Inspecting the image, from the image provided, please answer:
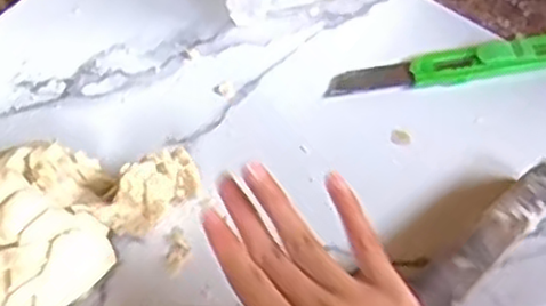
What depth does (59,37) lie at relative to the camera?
55.3 cm

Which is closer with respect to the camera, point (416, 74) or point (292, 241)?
point (292, 241)

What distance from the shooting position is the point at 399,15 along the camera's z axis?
55.2cm

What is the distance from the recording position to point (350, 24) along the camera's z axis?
54.8 centimetres

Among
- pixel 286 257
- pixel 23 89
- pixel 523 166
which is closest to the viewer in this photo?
pixel 286 257

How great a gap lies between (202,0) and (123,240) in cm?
19.2

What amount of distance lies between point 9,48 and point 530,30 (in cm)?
34.9

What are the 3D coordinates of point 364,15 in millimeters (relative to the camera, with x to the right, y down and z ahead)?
(62, -93, 548)

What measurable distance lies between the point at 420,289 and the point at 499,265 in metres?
0.064

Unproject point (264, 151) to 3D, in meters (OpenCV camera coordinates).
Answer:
(-0.005, -0.001, 0.497)

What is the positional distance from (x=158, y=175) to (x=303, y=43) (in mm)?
150

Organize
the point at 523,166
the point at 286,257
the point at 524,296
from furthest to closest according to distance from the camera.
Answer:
the point at 523,166 → the point at 524,296 → the point at 286,257

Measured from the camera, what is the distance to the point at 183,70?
533 millimetres

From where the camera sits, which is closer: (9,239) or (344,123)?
(9,239)

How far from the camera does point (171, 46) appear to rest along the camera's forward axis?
544mm

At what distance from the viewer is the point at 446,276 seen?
1.339 feet

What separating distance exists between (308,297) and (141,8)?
0.276 meters

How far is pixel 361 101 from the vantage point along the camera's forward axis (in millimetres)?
503

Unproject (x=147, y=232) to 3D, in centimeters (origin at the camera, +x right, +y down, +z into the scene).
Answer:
(-7.1, 4.5, 46.8)

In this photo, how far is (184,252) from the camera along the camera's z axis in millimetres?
460

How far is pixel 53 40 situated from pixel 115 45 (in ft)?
0.141

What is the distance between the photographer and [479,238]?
1.374 feet
